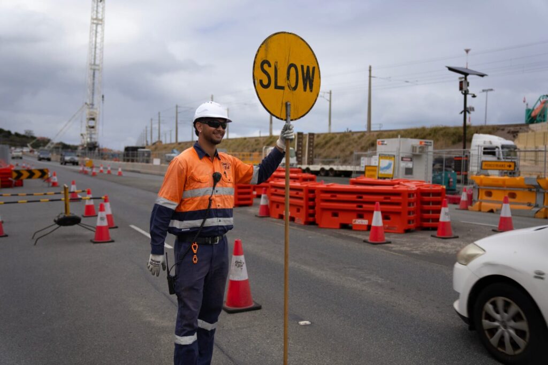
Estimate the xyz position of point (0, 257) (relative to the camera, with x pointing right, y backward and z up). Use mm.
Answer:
(-4912, -8594, -1342)

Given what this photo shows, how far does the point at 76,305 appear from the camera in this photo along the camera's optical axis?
5.83 metres

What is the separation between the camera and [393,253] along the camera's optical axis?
8867 millimetres

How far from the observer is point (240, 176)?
407cm

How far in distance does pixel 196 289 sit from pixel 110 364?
4.51 ft

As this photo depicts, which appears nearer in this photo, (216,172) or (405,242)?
(216,172)

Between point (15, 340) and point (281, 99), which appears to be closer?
point (281, 99)

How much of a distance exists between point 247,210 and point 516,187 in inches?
352

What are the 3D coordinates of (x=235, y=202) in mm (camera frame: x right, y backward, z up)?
(-1369, -17094, -718)

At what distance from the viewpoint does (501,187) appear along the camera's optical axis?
53.1 ft

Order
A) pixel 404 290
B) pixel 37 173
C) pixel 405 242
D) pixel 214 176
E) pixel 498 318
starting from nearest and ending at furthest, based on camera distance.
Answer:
pixel 214 176, pixel 498 318, pixel 404 290, pixel 405 242, pixel 37 173

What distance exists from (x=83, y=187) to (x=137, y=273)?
18.2 m

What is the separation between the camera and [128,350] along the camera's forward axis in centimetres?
447

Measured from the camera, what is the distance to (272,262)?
8109mm

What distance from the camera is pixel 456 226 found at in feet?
40.7

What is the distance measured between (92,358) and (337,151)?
6258 centimetres

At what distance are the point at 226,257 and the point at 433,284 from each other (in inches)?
161

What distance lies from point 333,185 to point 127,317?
299 inches

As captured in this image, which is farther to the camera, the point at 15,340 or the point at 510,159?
the point at 510,159

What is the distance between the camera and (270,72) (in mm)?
3771

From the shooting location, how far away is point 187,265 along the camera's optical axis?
11.4ft

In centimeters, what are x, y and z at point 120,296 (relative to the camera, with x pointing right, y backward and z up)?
(-198, -618, -148)

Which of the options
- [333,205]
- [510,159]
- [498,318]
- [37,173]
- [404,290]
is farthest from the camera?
[510,159]
